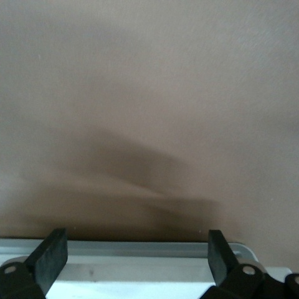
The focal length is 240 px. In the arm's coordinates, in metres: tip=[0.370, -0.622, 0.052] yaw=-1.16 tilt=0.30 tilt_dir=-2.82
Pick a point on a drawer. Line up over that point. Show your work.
Drawer: pixel (138, 274)
Spot straight below the gripper: (142, 194)
Error right in the image ≈ -0.001 m
Error up in the image ≈ -0.035 m
Image right, in the arm's axes = (cos(yaw), sin(yaw)) = (cos(-1.16), sin(-1.16)) = (0.399, -0.917)
Image up, in the arm's axes = (-sin(yaw), cos(yaw)) = (0.917, 0.399)
Move = error right * image right + error up * image up = -0.001 * (0.399, -0.917) + (-0.035) * (0.917, 0.399) = (-0.032, -0.013) m
New position = tip + move = (0.370, -0.622) + (-0.032, -0.013) = (0.338, -0.635) m
Length of the move = sqrt((-0.032)^2 + (-0.013)^2) = 0.035 m
Lined up to begin with (within 0.02 m)? 0.035 >= 0.02, so no
